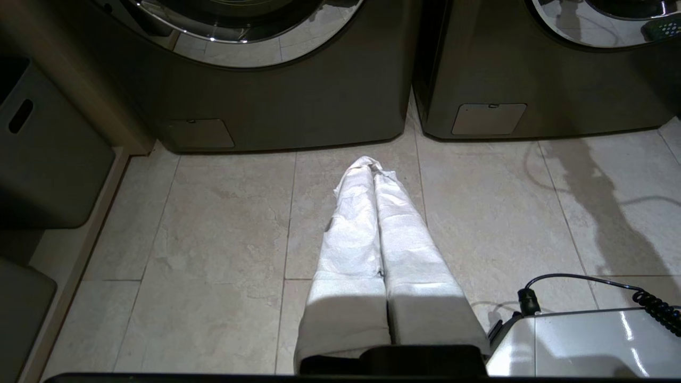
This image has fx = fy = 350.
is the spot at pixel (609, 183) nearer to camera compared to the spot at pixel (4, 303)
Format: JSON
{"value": false}
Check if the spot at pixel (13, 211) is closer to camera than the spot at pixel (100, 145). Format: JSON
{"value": true}
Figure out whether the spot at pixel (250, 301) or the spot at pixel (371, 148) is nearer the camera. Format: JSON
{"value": "spot at pixel (250, 301)"}
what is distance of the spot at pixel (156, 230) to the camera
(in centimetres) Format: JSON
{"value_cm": 89.5}
